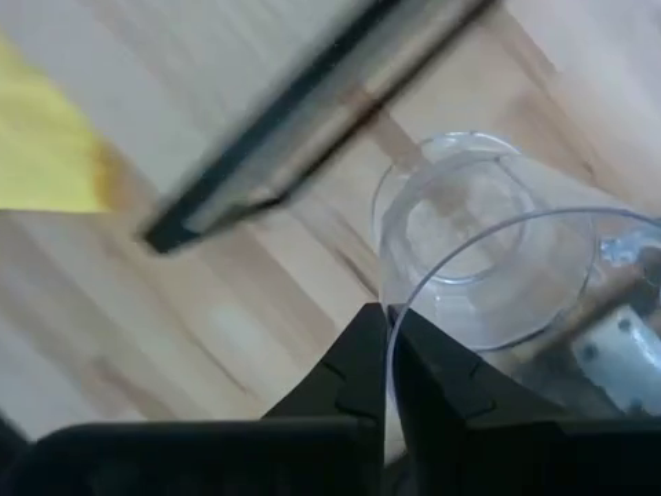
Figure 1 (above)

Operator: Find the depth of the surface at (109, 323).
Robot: 0.365 m
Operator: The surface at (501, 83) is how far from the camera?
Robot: 0.291 m
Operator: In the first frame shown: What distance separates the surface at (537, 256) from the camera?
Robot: 0.158 m
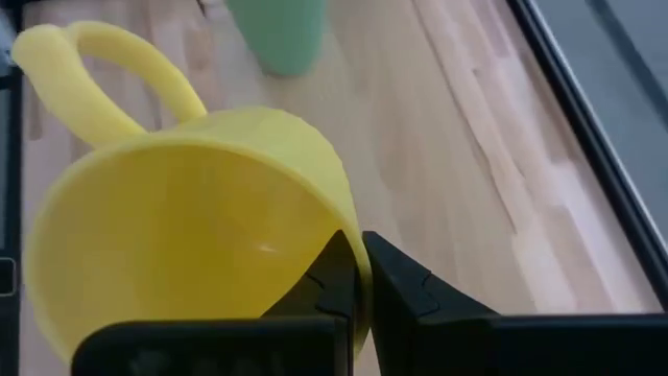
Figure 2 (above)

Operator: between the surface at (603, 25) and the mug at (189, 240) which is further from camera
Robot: the surface at (603, 25)
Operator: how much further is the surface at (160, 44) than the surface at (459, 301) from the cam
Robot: 0.439 m
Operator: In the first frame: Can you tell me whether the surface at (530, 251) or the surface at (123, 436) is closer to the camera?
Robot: the surface at (123, 436)
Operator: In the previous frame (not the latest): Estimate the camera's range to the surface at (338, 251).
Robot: 0.329 m
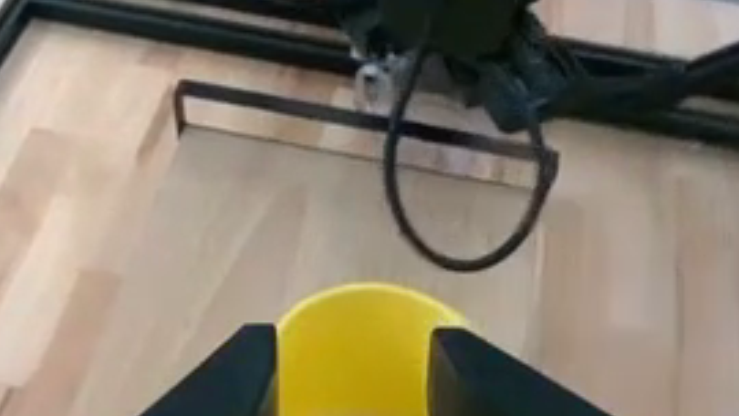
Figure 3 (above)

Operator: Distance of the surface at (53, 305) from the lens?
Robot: 0.574 m
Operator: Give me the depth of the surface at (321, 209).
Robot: 0.646 m
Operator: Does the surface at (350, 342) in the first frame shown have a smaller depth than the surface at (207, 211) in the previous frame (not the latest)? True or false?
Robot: true
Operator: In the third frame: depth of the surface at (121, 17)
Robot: 0.732 m
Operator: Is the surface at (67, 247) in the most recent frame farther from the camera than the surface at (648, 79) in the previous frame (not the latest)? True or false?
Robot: false
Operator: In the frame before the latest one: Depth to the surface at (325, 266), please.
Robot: 0.078 m
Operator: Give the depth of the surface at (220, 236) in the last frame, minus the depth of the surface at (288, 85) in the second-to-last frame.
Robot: 0.311 m
